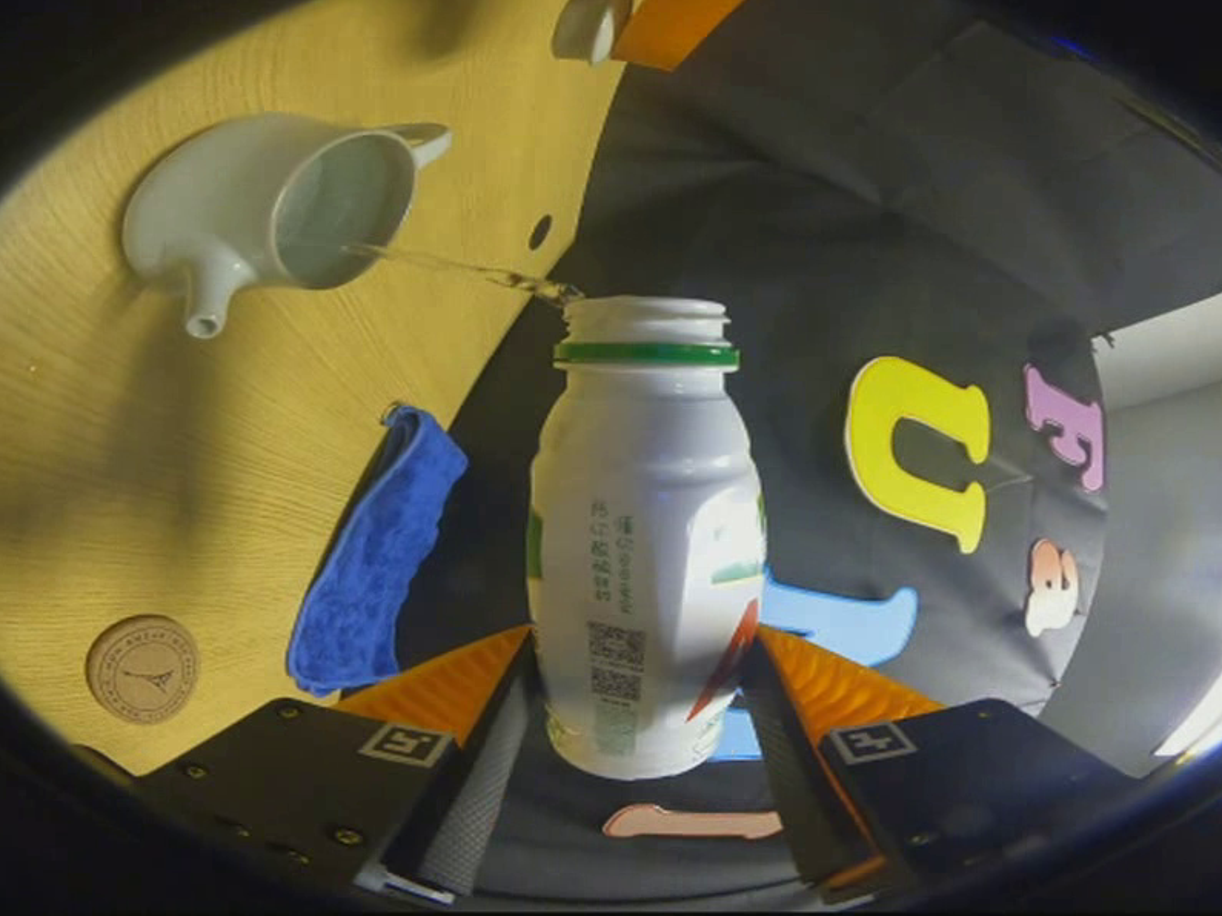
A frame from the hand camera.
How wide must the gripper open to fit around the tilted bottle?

2.1 inches

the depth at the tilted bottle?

3.8 inches

